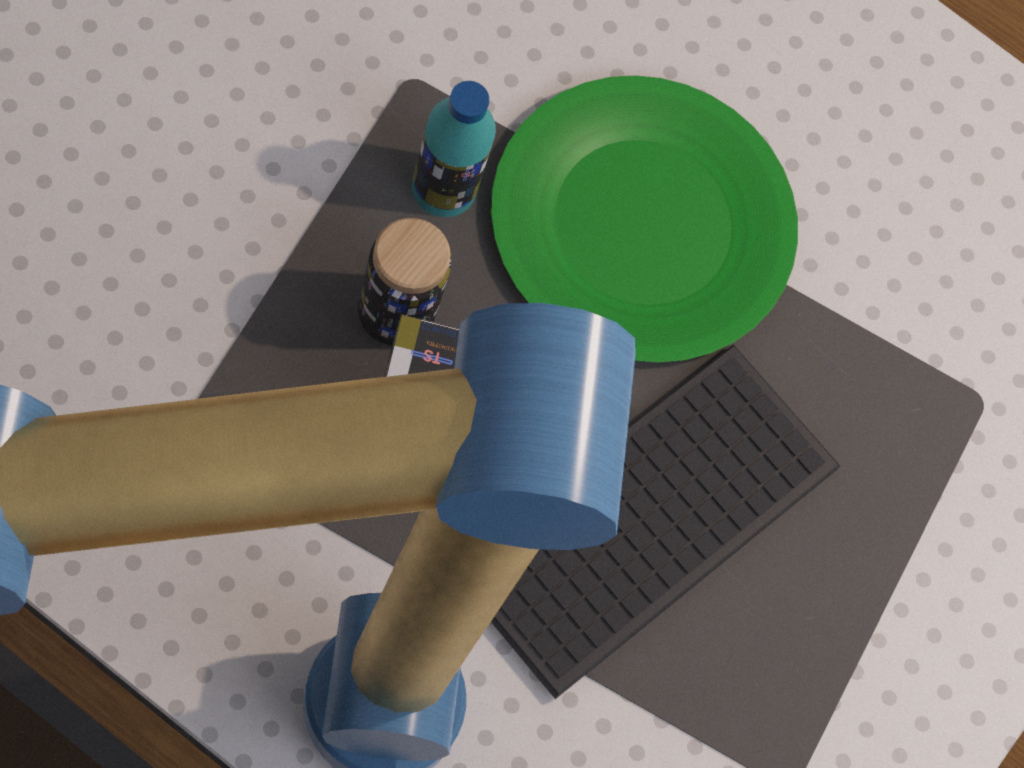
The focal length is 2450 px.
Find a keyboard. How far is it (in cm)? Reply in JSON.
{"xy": [669, 520], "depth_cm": 190.8}
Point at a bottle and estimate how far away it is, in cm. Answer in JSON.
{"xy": [454, 151], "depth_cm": 187.5}
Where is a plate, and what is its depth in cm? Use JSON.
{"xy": [647, 213], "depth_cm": 200.8}
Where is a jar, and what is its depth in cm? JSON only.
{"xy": [403, 277], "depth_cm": 182.6}
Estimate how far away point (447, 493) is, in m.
1.202
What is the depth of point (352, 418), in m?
1.209
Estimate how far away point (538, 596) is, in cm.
186.8
